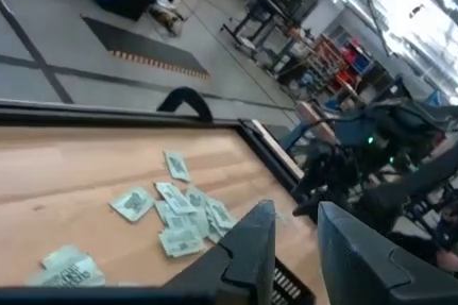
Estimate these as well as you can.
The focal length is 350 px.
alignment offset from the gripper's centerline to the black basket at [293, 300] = right: 2.1 centimeters and down: 26.4 centimeters
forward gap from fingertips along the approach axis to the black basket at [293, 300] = 25.6 centimeters
